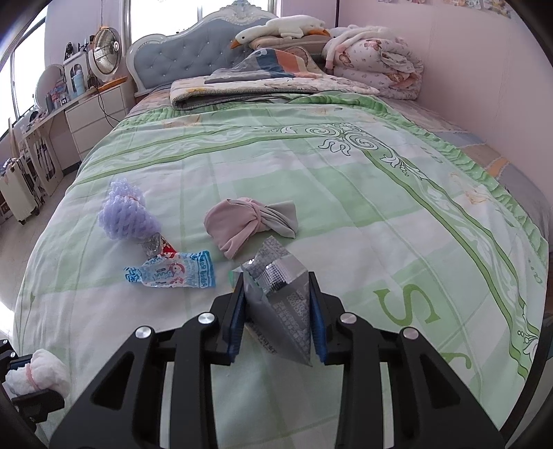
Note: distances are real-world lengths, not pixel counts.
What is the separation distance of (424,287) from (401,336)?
0.411 ft

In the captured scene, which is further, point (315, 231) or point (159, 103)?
point (159, 103)

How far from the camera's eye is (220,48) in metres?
1.279

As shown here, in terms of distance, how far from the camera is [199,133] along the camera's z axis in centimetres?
38.6

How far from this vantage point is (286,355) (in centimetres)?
8.8

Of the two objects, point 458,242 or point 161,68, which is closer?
point 458,242

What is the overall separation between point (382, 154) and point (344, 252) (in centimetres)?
26.4

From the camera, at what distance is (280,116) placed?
0.467 m

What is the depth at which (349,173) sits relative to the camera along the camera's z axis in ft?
0.942

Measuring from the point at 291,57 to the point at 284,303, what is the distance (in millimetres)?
1465

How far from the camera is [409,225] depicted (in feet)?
0.697

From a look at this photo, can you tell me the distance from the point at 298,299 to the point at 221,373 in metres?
0.077

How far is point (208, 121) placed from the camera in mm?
440

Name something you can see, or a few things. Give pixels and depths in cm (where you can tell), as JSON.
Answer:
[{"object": "small red-and-silver wrapper", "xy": [157, 243], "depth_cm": 16.3}, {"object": "goose plush", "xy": [276, 29]}, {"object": "blue-and-white wrapper", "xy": [172, 271], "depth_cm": 15.4}, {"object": "fan", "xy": [103, 48]}, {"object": "silver foil wrapper", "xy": [282, 296], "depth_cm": 8.9}, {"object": "purple foam net", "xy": [124, 215]}]

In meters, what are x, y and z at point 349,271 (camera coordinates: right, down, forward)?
(0.060, 0.040, 0.169)

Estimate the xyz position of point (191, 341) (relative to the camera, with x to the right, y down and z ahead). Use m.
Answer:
(-0.031, 0.042, 0.064)

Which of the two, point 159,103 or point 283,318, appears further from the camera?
point 159,103

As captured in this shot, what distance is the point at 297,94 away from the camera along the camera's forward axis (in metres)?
0.638
